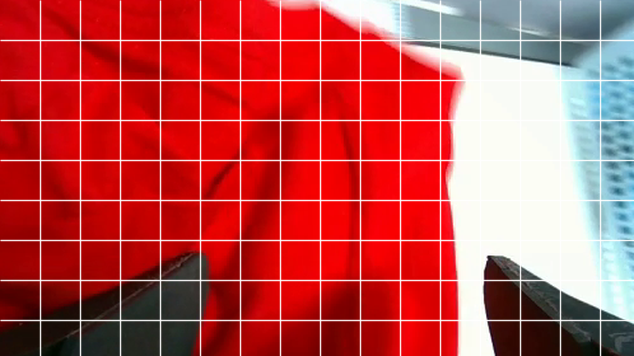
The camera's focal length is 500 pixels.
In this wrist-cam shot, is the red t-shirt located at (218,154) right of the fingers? no
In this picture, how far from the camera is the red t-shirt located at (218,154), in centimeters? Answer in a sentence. I'd say 17 cm.
